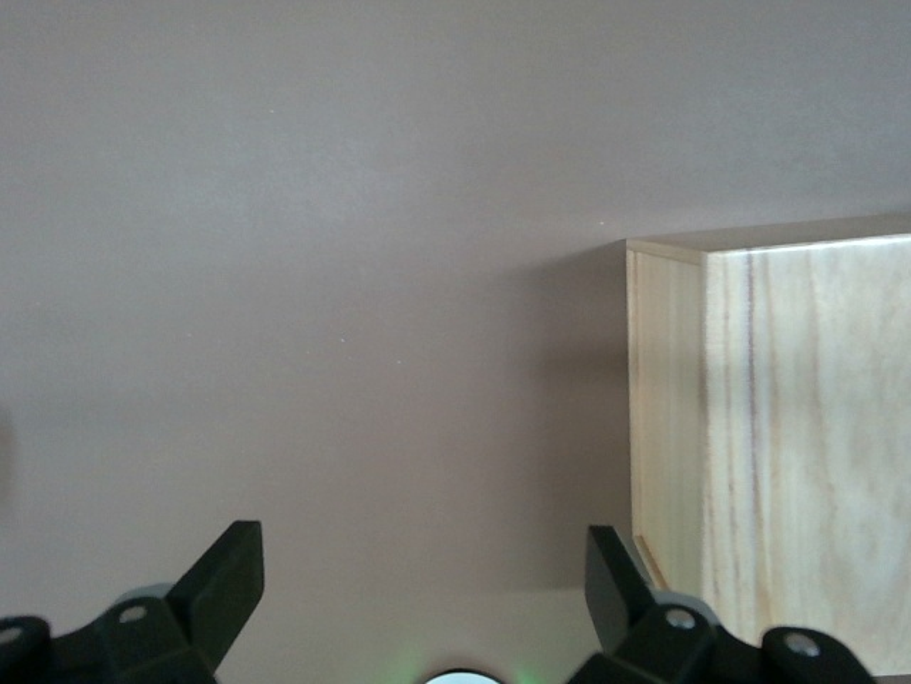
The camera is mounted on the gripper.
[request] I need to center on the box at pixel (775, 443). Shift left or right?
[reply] right
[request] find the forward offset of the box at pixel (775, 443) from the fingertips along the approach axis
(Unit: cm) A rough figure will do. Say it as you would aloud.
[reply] twenty-two centimetres
